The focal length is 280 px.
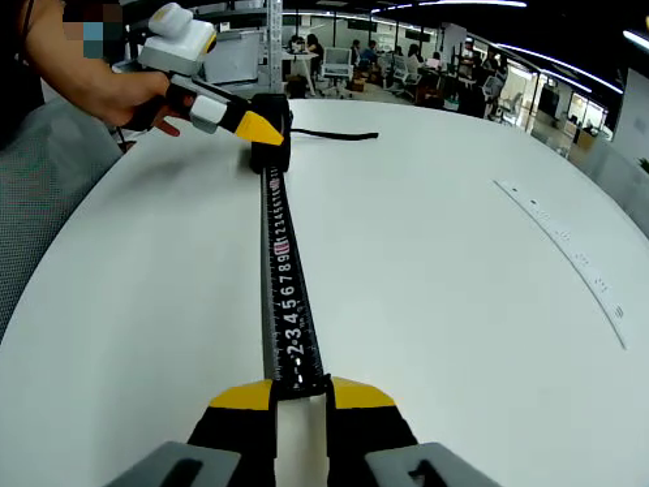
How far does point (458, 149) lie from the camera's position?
43.3cm

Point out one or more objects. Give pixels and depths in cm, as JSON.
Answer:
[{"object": "blade", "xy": [289, 306], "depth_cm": 15.5}]

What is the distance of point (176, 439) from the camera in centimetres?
9.7

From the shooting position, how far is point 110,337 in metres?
0.133

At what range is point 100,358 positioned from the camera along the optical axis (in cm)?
12.0

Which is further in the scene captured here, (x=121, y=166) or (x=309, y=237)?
(x=121, y=166)

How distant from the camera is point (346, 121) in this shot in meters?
0.484

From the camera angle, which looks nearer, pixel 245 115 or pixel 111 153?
pixel 245 115

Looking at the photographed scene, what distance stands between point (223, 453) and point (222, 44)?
136.0 centimetres

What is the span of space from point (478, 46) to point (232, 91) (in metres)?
6.046

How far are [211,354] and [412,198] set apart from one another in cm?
24.0

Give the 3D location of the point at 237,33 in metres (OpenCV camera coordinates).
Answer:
(-0.359, -0.935, 0.911)

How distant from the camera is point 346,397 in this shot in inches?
3.40

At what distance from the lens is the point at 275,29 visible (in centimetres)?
81.5

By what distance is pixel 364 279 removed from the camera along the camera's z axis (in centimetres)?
19.1

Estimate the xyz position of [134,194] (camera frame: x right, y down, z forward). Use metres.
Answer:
(-0.221, -0.060, 0.265)

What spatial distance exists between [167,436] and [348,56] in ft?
14.907

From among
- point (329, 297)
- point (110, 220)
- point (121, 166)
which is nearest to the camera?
point (329, 297)
